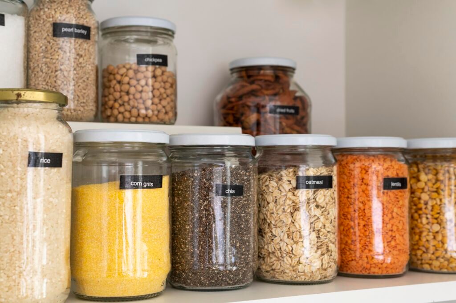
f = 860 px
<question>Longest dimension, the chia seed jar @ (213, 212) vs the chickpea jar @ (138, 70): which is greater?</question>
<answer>The chia seed jar.</answer>
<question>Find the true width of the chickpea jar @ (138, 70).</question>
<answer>8.3 centimetres.</answer>
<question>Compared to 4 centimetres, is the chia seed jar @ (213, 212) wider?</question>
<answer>Yes.</answer>
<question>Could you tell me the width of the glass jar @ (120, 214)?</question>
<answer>9.2 centimetres.</answer>
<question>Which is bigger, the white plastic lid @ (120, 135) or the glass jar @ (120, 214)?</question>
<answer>The glass jar.</answer>
